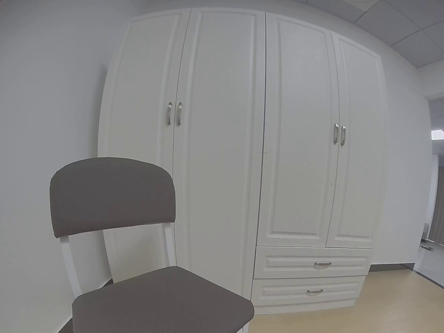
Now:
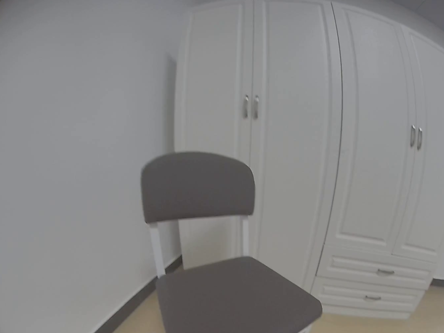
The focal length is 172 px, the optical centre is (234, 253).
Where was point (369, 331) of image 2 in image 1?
[318, 324]
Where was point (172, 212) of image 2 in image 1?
[83, 222]
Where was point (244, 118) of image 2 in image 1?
[167, 125]
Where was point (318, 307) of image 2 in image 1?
[250, 308]
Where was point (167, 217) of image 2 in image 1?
[78, 230]
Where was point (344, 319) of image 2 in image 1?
[290, 318]
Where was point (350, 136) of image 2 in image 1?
[272, 137]
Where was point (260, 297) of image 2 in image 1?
[183, 306]
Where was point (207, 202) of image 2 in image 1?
[122, 209]
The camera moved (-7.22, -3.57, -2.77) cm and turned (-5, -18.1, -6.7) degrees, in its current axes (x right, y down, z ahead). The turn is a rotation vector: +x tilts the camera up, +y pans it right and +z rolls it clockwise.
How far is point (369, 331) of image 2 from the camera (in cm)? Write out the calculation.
In image 1: (318, 324)
Lens distortion: too large to triangulate
Estimated depth ≈ 80.7 cm
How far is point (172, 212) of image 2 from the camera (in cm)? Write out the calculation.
In image 1: (83, 222)
Lens distortion: too large to triangulate
Estimated depth ≈ 47.9 cm
